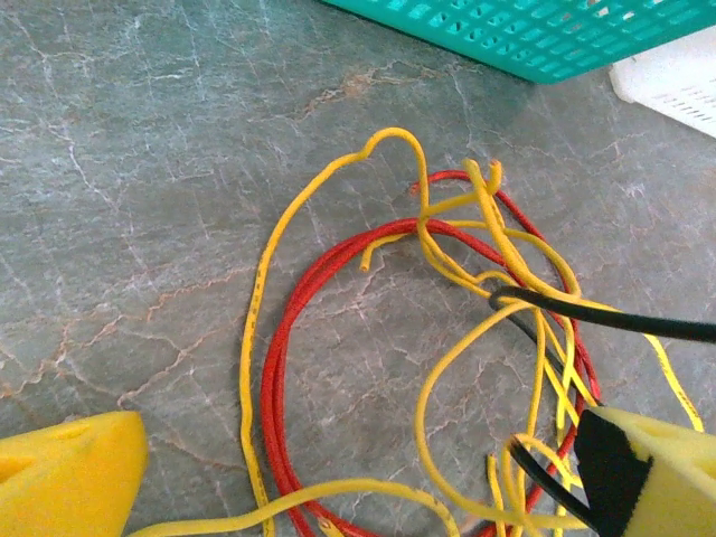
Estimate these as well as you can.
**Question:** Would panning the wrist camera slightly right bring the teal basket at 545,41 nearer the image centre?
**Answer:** Yes.

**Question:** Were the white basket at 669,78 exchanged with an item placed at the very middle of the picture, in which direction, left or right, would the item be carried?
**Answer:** Right.

